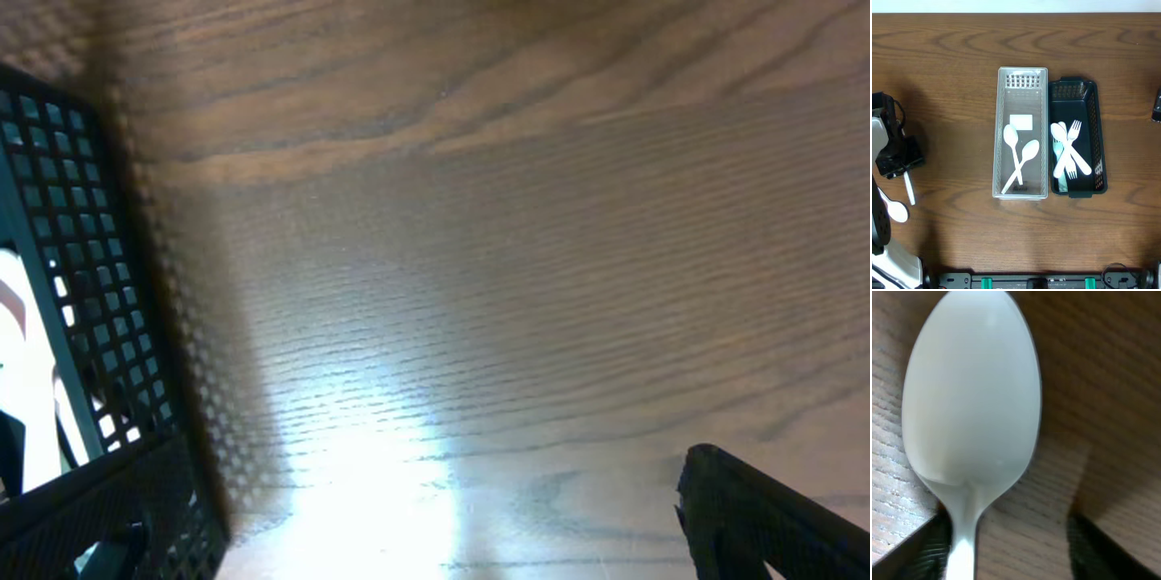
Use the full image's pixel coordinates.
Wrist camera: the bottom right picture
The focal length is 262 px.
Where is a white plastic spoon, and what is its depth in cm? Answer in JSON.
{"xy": [971, 403], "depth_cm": 6.8}
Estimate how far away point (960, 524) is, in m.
0.088
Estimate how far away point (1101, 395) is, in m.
0.072
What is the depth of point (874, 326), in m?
0.063
